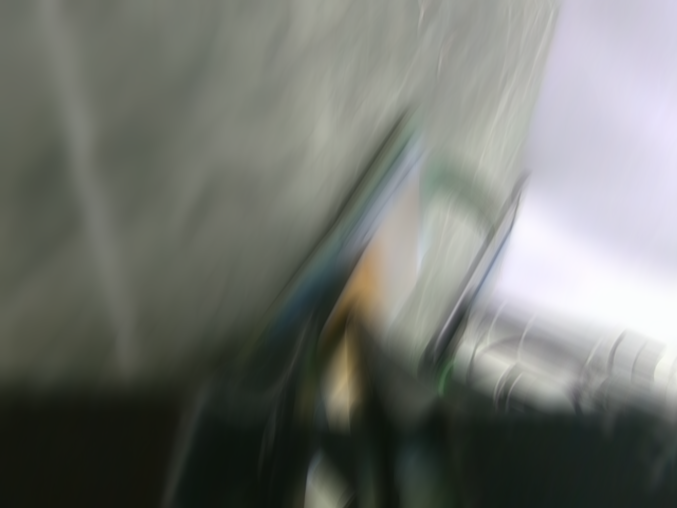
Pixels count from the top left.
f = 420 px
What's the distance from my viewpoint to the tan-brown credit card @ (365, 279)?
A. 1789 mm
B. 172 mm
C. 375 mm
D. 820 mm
B
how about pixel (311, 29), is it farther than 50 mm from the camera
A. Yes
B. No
A
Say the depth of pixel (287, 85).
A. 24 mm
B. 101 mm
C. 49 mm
B
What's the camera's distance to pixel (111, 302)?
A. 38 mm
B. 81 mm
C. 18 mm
B
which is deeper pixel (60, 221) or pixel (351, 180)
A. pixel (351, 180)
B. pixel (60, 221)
A
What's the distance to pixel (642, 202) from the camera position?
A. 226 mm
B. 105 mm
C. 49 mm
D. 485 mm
D
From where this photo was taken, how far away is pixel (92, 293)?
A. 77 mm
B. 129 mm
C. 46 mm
A
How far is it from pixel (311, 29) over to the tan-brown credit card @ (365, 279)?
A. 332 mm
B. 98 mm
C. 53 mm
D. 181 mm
B
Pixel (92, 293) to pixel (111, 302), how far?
5 mm.
